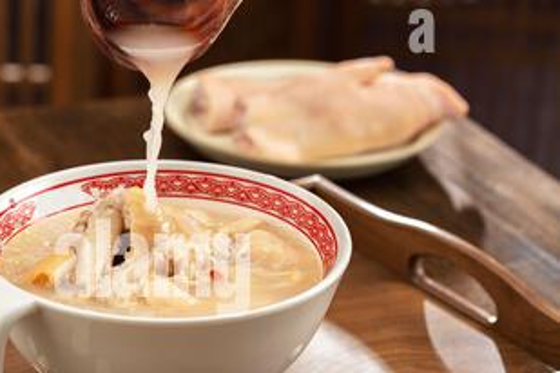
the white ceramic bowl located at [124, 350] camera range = 1.1 m
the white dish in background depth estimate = 1.5 m
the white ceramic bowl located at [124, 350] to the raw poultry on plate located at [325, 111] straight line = 0.5 m
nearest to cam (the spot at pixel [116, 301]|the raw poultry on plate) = the spot at pixel [116, 301]
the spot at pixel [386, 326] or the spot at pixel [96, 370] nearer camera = the spot at pixel [96, 370]
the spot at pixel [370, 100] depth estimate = 1.6 m
